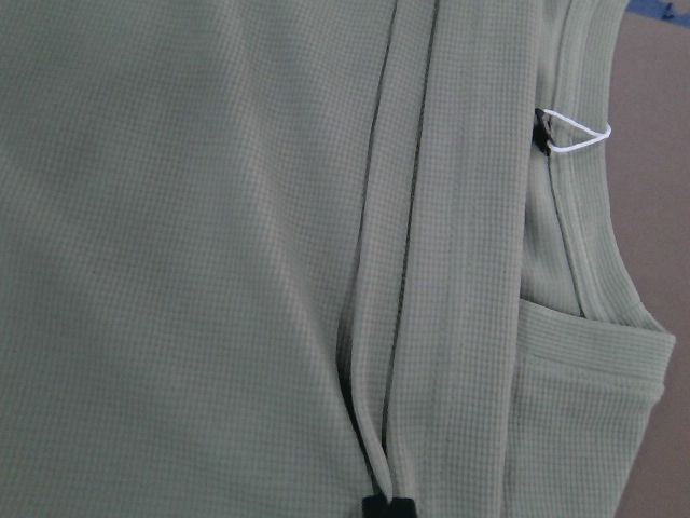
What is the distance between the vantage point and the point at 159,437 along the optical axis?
152mm

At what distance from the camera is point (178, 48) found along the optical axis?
0.178 meters

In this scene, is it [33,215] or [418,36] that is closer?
[33,215]

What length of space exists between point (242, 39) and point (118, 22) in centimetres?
4.3

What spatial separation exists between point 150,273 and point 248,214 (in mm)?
37

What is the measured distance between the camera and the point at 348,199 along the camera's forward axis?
6.99 inches

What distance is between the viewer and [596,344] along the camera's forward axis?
0.182 metres

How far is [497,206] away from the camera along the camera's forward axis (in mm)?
185

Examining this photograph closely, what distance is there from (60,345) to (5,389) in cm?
1.9

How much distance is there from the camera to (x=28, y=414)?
14.8 centimetres

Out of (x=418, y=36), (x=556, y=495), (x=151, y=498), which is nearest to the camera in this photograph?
(x=151, y=498)

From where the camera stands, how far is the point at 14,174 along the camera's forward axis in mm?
159

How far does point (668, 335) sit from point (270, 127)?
166mm

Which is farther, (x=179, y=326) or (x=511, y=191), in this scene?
(x=511, y=191)

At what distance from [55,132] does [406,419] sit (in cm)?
15.0

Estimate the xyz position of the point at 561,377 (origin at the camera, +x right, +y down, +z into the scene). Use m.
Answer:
(0.077, 0.043, 0.179)

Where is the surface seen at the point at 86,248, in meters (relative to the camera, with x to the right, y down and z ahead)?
(-0.083, -0.003, 0.159)

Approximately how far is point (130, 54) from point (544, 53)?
16.1 cm

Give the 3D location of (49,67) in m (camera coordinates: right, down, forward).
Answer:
(-0.101, -0.064, 0.168)

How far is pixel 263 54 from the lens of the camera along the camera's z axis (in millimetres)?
183

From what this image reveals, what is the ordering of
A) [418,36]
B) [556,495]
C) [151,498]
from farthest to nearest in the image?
1. [418,36]
2. [556,495]
3. [151,498]

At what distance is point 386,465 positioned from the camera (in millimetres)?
158

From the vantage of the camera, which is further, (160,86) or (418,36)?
(418,36)
